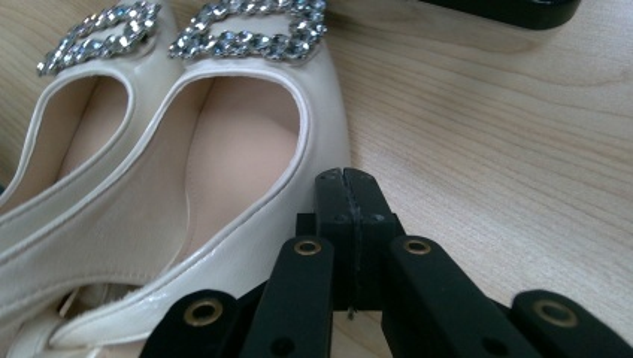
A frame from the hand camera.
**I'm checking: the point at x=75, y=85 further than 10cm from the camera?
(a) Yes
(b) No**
a

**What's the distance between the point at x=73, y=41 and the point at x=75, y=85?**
2.0cm

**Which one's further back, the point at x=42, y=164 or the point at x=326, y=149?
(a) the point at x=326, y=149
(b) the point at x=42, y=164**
b

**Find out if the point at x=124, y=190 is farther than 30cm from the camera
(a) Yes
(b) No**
b

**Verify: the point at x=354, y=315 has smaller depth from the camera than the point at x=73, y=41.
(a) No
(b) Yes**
b

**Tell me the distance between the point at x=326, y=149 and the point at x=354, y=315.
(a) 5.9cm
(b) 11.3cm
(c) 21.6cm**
a

